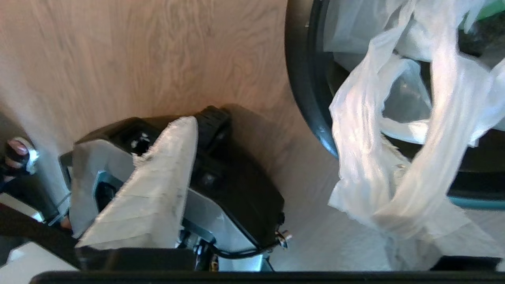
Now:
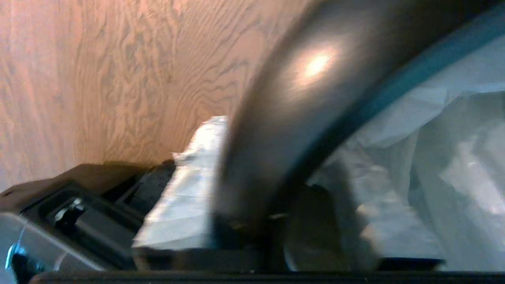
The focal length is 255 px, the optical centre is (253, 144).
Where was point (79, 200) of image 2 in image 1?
[145, 134]
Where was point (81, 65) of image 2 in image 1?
[132, 29]
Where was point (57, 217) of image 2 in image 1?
[132, 146]
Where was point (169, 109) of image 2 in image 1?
[209, 60]
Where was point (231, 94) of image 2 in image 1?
[264, 39]
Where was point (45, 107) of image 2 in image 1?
[102, 72]
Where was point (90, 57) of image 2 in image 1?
[140, 20]
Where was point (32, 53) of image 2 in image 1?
[90, 23]
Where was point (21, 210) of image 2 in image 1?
[109, 137]
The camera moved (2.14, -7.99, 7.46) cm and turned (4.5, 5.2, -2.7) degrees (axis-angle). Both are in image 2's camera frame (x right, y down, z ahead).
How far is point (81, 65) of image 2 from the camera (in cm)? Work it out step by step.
In image 1: (132, 29)
Lens distortion: small
Corrected for the turn = (132, 29) rotated by (-4.5, -5.2, 2.7) degrees = (112, 41)
Shift in x = 112 − 81 = 31 px
Pixels from centre = 112 − 253 = -141 px
Depth = (focal length × move right − pixels from centre × move ahead) ÷ shift = (255 × 2.14 − (-141) × 7.46) ÷ 31 = (545.7 − (-1051.86)) ÷ 31 = 1597.56 ÷ 31 = 51.5 cm
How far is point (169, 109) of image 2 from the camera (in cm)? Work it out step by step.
In image 1: (209, 60)
Lens distortion: small
Corrected for the turn = (209, 60) rotated by (-4.5, -5.2, 2.7) degrees = (190, 78)
Shift in y = 78 − 109 = -31 px
Pixels from centre = 78 − 144 = -66 px
Depth = (focal length × move down − pixels from centre × move ahead) ÷ shift = (255 × (-7.99) − (-66) × 7.46) ÷ (-31) = (-2037.45 − (-492.36)) ÷ (-31) = -1545.09 ÷ (-31) = 49.8 cm
